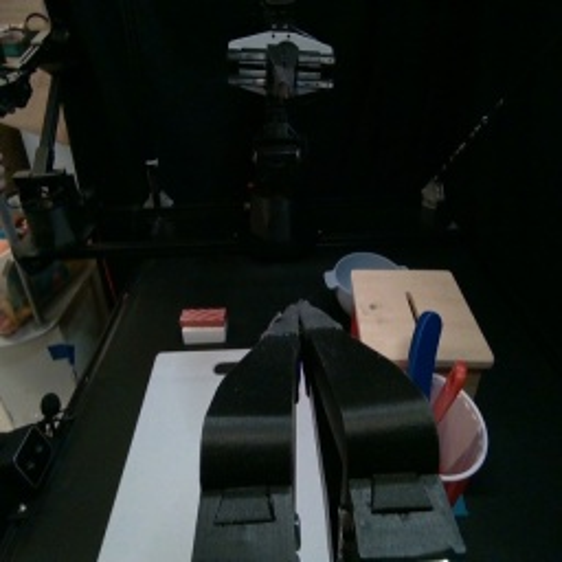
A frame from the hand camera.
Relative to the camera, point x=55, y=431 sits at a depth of 444 millimetres.
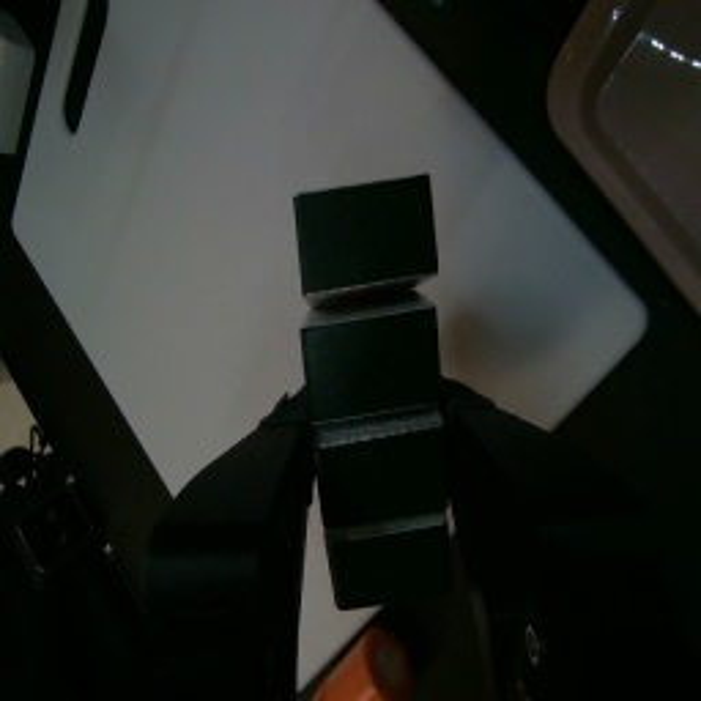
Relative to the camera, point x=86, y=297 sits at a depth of 344 millimetres.
